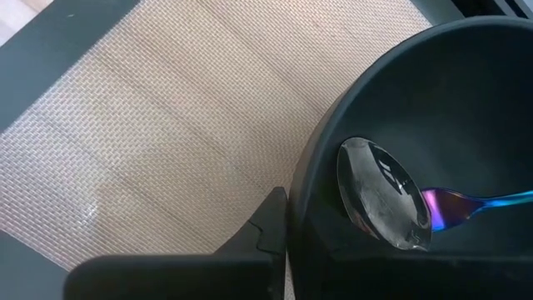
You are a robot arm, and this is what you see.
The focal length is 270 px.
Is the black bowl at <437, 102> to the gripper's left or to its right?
right
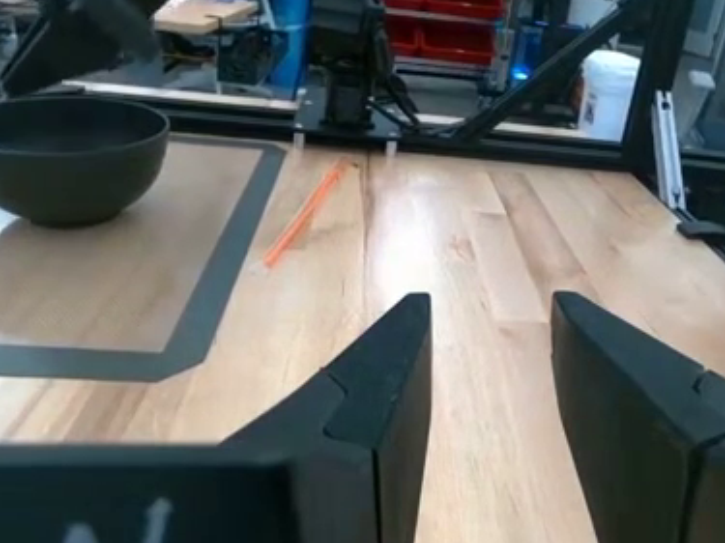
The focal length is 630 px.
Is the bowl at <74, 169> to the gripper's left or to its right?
left
